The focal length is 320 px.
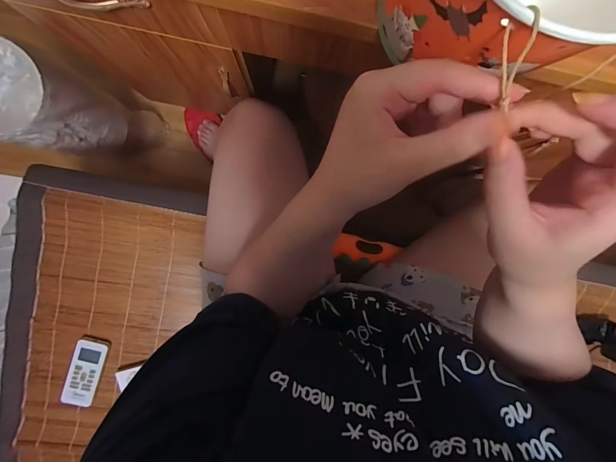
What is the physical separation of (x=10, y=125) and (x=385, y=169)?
698 mm

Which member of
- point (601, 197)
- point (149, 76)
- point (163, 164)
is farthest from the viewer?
point (163, 164)

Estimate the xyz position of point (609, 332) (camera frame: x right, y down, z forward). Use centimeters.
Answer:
(62.4, 21.1, 65.5)

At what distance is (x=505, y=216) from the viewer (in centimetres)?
18.4

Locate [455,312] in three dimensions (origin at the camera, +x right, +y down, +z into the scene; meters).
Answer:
(0.227, 0.125, 0.488)

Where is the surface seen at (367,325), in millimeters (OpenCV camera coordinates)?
(72, 113, 380)

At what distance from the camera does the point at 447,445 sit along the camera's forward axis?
253mm

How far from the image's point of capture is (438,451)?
252 mm

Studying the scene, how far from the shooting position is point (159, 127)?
0.943 meters

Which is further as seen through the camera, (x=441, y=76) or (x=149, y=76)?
(x=149, y=76)

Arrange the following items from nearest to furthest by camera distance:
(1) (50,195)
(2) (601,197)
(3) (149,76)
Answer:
1. (2) (601,197)
2. (1) (50,195)
3. (3) (149,76)

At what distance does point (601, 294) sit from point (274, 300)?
0.711 m

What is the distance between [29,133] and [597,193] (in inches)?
30.12

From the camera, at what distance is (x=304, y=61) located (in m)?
0.407

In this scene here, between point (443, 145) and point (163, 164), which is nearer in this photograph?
point (443, 145)

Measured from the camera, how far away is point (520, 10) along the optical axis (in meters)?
0.136

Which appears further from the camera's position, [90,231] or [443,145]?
[90,231]

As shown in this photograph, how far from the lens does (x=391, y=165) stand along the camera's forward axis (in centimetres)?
19.6

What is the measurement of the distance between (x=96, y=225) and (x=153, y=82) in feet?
1.433

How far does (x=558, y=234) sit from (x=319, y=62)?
33.8cm

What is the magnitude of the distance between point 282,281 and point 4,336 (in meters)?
0.634

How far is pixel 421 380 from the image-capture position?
0.318 meters

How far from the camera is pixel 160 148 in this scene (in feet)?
3.224
